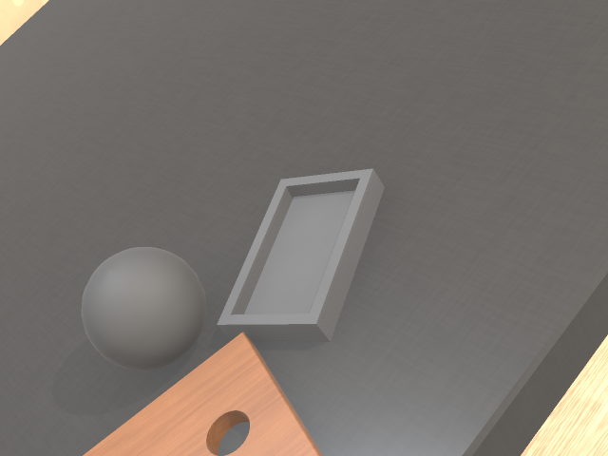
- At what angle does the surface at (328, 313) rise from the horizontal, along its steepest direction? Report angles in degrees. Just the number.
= 90
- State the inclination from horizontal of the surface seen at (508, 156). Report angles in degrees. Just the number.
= 0
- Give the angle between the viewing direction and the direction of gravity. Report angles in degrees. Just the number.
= 52
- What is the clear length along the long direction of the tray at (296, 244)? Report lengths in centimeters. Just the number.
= 7.8
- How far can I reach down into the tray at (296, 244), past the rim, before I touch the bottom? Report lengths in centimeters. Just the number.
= 0.8
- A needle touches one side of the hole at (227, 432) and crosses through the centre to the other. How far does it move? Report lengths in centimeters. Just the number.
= 2.1
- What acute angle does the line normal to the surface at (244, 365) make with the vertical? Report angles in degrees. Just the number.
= 0
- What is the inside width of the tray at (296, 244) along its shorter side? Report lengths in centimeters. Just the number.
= 4.3
